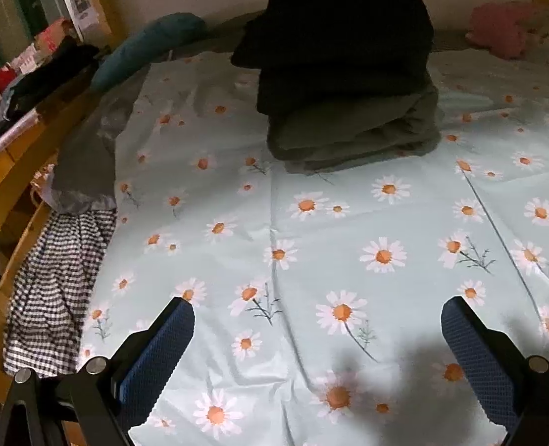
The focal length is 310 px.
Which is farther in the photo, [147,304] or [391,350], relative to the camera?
[147,304]

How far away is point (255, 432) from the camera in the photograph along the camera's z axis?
0.279 meters

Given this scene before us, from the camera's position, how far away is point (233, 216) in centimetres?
49.2

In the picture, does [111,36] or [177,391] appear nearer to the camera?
[177,391]

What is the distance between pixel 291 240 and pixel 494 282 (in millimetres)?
280

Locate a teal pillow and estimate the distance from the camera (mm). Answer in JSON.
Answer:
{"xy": [150, 43], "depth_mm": 842}

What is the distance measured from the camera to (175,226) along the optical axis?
51.3 cm

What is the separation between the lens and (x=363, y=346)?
1.000ft

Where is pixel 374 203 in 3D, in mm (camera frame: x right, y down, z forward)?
(146, -29, 429)

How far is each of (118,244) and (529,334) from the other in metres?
0.658

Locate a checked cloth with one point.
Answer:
[56,290]

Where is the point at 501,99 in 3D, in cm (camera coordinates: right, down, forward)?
(51.9, -29.3, 52.2)

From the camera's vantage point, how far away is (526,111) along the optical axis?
1.555 ft

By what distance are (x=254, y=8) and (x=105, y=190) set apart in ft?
2.825

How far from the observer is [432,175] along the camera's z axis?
43.2cm

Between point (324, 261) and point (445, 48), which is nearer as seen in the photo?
point (324, 261)

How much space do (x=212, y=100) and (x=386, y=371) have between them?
0.655m

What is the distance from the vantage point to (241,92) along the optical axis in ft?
2.214

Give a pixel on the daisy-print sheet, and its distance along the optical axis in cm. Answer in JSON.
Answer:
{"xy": [373, 236], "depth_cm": 39.3}

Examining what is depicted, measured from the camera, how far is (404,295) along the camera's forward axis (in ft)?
1.071

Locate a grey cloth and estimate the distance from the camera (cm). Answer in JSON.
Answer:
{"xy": [85, 157], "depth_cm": 70.1}
